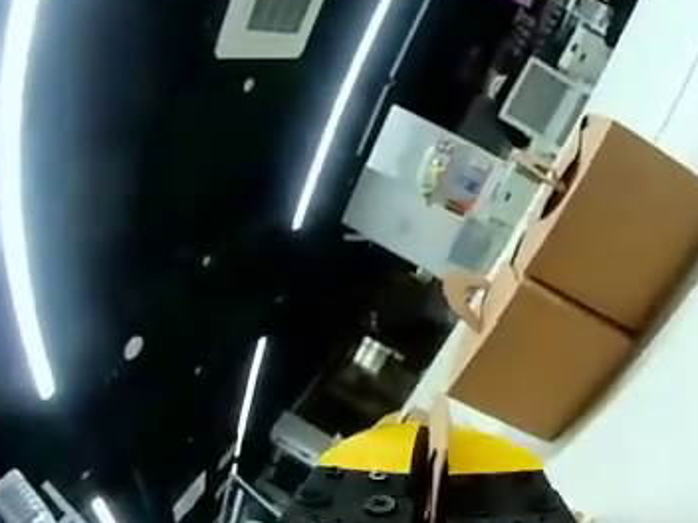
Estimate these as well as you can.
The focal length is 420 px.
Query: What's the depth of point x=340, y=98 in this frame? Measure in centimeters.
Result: 374.9 centimeters from the camera.
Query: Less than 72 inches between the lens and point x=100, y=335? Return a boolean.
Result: False
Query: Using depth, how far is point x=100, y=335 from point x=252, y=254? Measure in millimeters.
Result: ~1786 millimeters
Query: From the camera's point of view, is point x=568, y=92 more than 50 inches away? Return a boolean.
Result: True
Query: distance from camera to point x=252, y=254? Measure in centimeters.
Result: It's about 401.1 centimeters away.
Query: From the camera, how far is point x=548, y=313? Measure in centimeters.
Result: It's 20.8 centimeters away.
